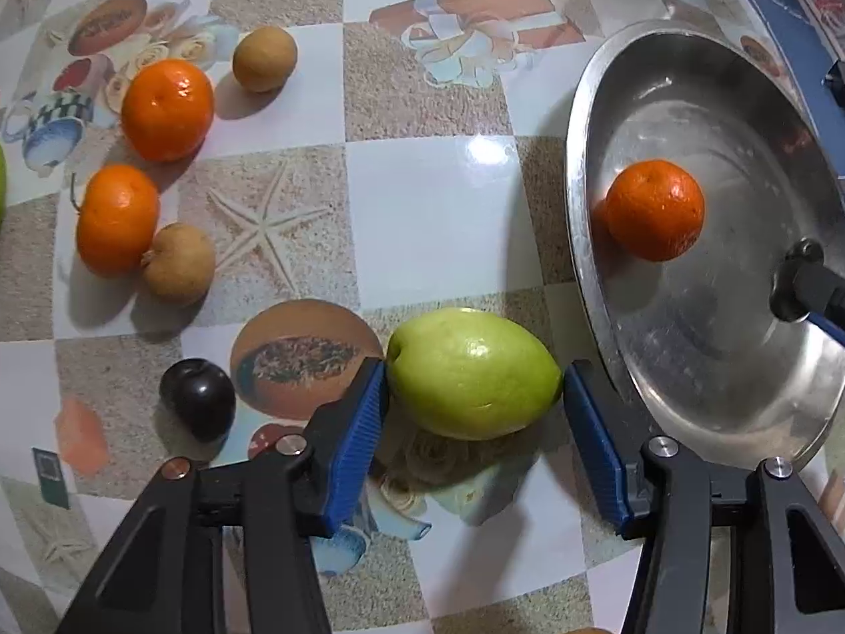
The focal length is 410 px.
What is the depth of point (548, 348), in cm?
14.6
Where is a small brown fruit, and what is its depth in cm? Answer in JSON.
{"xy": [181, 256], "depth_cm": 9.9}
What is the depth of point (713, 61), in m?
0.181
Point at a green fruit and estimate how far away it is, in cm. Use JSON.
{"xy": [470, 374], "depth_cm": 10.4}
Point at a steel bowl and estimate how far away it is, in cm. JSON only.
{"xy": [744, 386], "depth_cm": 16.9}
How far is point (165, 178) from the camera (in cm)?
12.0
